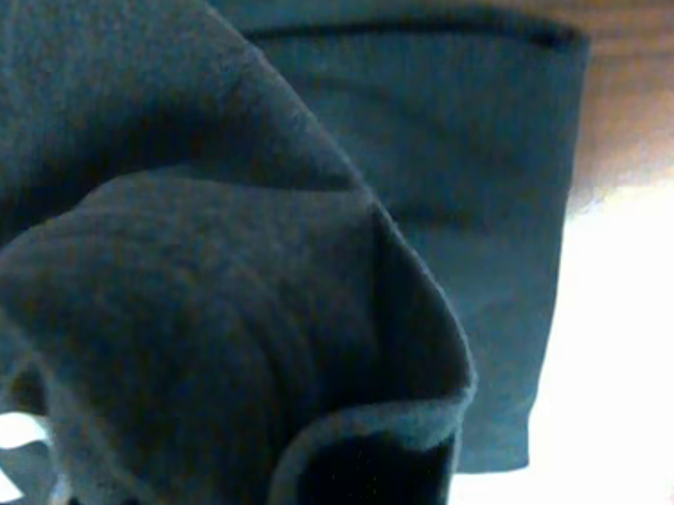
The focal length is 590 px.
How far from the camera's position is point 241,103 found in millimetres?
197

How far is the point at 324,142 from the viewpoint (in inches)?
8.00

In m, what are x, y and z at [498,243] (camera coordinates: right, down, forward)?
(0.065, -0.003, 0.237)

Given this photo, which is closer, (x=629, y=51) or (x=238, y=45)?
(x=238, y=45)

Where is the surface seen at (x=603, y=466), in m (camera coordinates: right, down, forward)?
(0.133, 0.107, 0.289)

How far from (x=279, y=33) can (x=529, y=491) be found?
0.789ft

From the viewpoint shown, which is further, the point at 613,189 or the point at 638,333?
the point at 638,333

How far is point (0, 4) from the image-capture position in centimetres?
18.7

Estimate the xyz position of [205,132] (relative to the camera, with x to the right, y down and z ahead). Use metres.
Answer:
(-0.044, -0.040, 0.198)

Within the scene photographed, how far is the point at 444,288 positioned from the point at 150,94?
131mm

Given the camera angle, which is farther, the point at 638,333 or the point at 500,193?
the point at 638,333

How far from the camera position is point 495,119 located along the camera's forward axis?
0.221m

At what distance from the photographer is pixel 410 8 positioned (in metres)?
0.208

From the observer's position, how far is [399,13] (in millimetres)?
208

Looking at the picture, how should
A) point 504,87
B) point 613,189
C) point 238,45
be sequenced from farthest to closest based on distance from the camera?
point 613,189 → point 504,87 → point 238,45

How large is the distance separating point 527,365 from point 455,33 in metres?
0.143

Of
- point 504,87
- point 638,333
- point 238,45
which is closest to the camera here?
point 238,45

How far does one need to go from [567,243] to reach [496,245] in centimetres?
3.4

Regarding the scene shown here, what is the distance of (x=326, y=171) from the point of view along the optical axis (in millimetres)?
201

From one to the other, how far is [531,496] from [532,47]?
210 millimetres

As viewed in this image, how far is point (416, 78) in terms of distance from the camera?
0.698ft

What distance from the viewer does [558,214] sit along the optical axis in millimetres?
239
